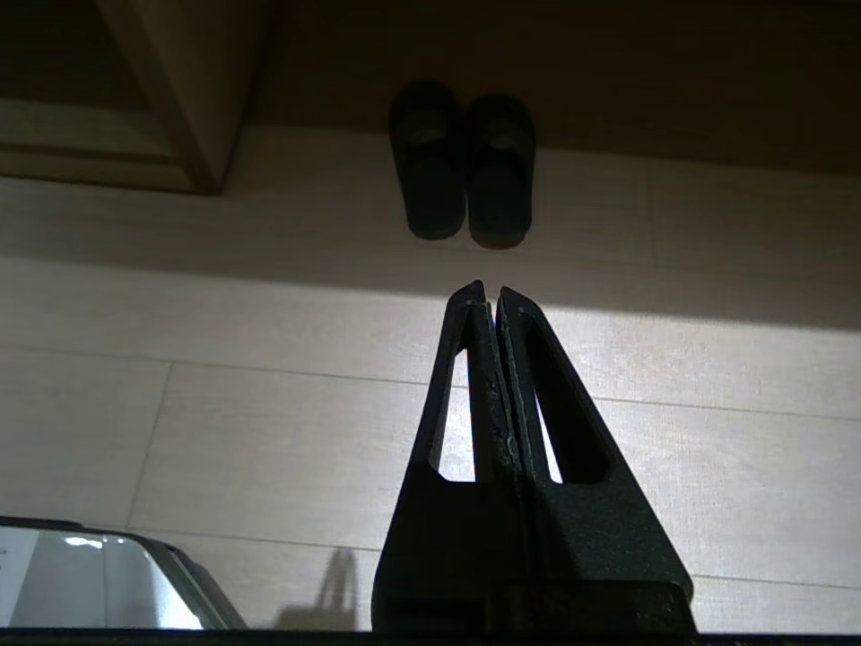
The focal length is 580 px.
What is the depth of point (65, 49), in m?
0.79
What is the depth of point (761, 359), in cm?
73.3
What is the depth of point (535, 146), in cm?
84.7
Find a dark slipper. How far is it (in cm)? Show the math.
Location: (423, 109)
Endpoints: (395, 161), (461, 158)
Size in the image = √((461 - 395)² + (161 - 158)²) = 66 px
Real size ≈ 9.2 cm
Depth = focal length × real size / size in the image = 580 × 9.2 / 66 = 80.8 cm
